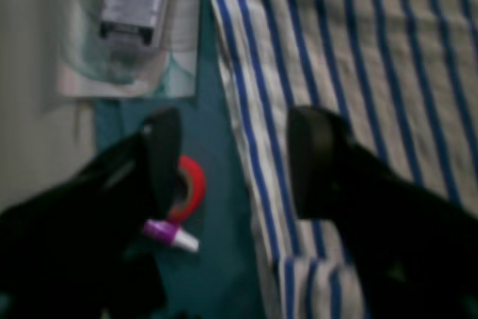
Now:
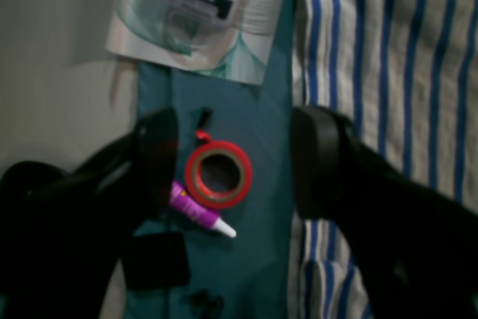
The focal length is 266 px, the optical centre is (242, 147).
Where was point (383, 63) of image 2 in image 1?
[301, 48]
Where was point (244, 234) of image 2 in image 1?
[209, 244]
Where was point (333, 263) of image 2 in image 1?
[297, 259]
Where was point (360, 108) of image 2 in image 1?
[291, 96]
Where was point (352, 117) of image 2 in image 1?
[285, 105]
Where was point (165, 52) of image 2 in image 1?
[112, 85]
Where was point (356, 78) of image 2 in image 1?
[280, 67]
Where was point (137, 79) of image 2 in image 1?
[94, 116]
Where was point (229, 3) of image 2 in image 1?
[151, 30]
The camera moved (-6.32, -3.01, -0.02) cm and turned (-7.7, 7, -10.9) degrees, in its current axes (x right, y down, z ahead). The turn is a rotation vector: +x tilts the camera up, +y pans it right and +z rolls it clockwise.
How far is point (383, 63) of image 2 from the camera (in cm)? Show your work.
Match in image 1: (301, 48)
Lens distortion: small
With the camera's turn undone = (301, 48) rotated by (7.7, -7, 10.9) degrees = (292, 19)
Shift in x = 292 − 383 = -91 px
Pixels from centre = 292 − 242 = 50 px
Depth = (focal length × move right − pixels from centre × move ahead) ÷ shift = (266 × (-6.32) − 50 × (-0.02)) ÷ (-91) = (-1681.12 − (-1)) ÷ (-91) = -1680.12 ÷ (-91) = 18.5 cm
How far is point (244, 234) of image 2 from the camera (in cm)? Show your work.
Match in image 1: (209, 244)
Lens distortion: small
With the camera's turn undone = (209, 244) rotated by (7.7, -7, 10.9) degrees = (163, 196)
Shift in x = 163 − 244 = -81 px
Pixels from centre = 163 − 242 = -79 px
Depth = (focal length × move right − pixels from centre × move ahead) ÷ shift = (266 × (-6.32) − (-79) × (-0.02)) ÷ (-81) = (-1681.12 − 1.58) ÷ (-81) = -1682.7 ÷ (-81) = 20.8 cm
